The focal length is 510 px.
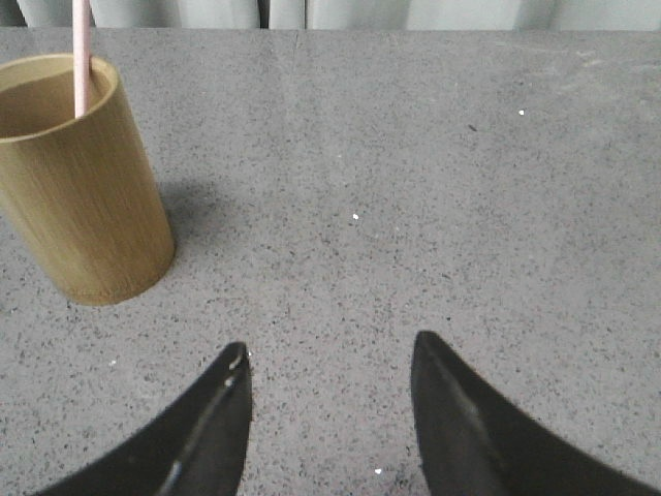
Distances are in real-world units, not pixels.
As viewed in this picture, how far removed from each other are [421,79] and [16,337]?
1.335ft

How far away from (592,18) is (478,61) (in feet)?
0.549

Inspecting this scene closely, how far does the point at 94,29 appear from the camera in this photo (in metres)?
0.583

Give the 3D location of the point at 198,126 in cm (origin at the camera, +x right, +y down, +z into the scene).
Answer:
(-11.4, -9.7, 45.4)

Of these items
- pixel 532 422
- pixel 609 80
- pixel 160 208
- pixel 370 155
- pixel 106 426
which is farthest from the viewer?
pixel 609 80

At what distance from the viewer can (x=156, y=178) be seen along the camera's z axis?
405 millimetres

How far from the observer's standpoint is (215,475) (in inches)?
3.13

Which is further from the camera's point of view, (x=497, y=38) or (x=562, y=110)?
(x=497, y=38)

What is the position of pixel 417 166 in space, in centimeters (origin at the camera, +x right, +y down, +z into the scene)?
(7.4, -5.6, 41.4)

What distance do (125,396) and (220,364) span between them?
0.694ft

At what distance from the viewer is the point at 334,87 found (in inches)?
19.59

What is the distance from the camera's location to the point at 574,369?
29.0 centimetres

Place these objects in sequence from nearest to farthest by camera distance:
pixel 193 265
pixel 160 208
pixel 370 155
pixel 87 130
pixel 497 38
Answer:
pixel 87 130 → pixel 160 208 → pixel 193 265 → pixel 370 155 → pixel 497 38

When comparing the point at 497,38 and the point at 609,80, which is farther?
the point at 497,38

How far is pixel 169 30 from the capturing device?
1.903 ft

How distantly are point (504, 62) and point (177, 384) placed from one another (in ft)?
1.459

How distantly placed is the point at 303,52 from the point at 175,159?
0.683 ft

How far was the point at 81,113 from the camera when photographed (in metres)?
0.282

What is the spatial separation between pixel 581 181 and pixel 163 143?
0.343 meters

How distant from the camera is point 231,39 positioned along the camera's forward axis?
565mm

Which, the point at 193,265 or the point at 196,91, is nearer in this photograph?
the point at 193,265

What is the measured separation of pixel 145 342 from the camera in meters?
0.303

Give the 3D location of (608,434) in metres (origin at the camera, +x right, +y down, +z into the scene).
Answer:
(0.145, 0.102, 0.265)
